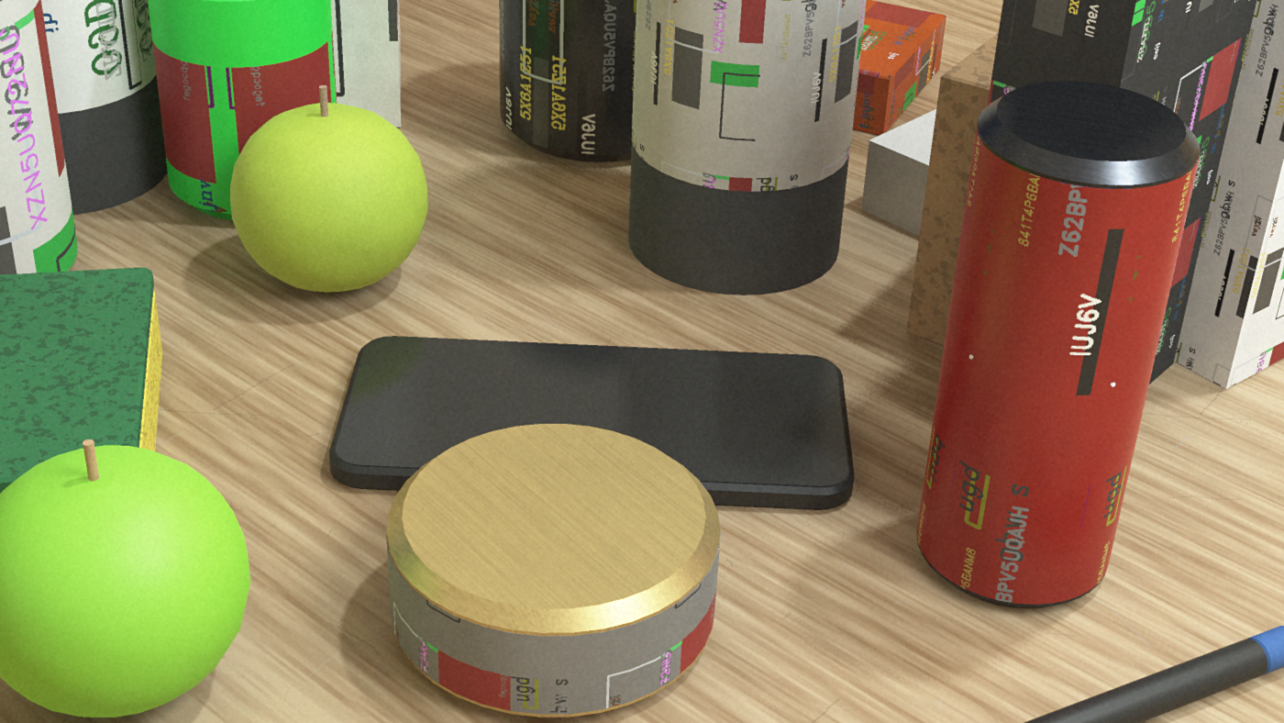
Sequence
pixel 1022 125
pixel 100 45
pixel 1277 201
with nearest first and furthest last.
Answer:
pixel 1022 125
pixel 1277 201
pixel 100 45

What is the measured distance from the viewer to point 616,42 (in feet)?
2.221

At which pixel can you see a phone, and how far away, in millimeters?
(646, 394), 560 millimeters

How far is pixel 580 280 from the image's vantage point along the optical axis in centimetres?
63.3

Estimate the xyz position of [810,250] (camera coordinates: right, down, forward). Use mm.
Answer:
(58, -38, 629)

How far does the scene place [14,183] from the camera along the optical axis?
0.579m

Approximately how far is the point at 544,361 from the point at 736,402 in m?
0.063

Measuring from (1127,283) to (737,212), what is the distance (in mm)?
196

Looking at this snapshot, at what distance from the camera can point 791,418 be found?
21.71 inches

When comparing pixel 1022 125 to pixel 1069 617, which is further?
pixel 1069 617

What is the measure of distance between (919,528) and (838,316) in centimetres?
12.8

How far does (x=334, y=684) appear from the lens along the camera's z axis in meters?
0.459

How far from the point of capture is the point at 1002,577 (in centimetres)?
48.4

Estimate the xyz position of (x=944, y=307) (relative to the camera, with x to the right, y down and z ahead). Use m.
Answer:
(0.099, -0.018, 0.598)

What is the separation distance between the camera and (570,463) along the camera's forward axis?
1.583 ft

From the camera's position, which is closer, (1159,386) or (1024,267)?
(1024,267)

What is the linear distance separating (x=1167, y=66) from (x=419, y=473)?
230mm

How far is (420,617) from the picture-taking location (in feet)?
1.469
